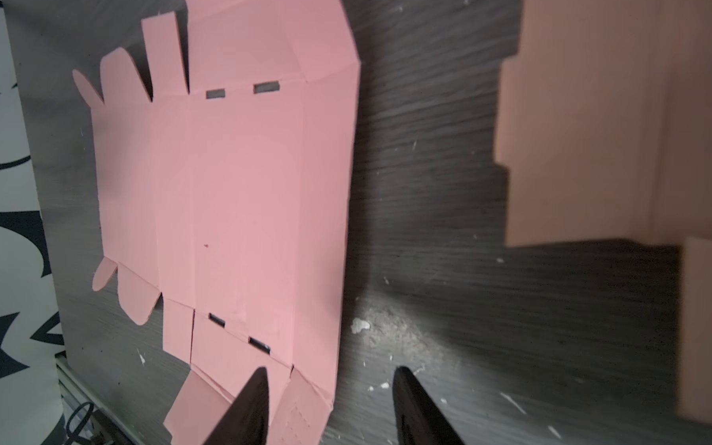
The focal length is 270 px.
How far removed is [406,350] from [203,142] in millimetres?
164

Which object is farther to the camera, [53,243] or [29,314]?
[29,314]

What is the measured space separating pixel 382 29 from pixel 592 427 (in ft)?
0.499

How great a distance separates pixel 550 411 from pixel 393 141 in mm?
108

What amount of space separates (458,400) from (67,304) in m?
0.574

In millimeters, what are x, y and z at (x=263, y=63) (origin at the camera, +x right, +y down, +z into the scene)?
(-48, -77, 134)

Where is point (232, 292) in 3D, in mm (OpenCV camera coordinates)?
(-82, 43, 167)

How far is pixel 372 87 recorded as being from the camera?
11.4cm

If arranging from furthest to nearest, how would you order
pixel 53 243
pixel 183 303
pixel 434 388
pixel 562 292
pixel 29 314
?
pixel 29 314, pixel 53 243, pixel 183 303, pixel 434 388, pixel 562 292

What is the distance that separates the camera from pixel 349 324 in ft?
0.435

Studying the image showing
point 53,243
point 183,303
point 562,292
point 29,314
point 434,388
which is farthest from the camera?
point 29,314

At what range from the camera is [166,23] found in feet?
0.548

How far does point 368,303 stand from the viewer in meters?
0.127

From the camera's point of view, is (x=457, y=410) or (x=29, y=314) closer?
(x=457, y=410)

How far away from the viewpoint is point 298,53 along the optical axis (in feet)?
0.395

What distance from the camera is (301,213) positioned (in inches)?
5.24

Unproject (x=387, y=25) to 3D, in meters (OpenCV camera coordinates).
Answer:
(0.012, -0.074, 0.109)

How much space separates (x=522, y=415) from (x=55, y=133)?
0.533 m

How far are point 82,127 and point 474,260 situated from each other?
0.395 meters

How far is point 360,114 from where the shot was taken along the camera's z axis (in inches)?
4.63

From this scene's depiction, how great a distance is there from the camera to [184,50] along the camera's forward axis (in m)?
0.167

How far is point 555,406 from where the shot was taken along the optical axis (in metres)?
0.097
